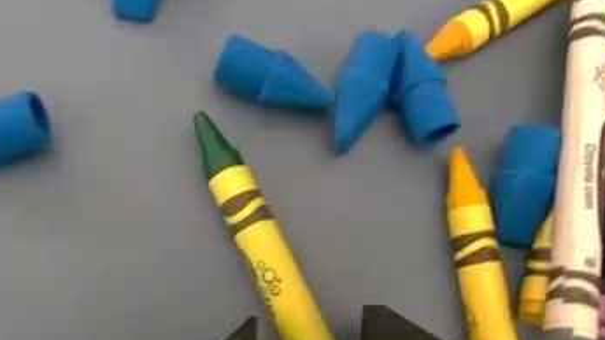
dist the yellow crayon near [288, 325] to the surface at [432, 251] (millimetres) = 35
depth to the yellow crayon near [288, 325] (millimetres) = 102
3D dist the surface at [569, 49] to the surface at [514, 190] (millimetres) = 37
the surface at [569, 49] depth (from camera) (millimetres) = 136
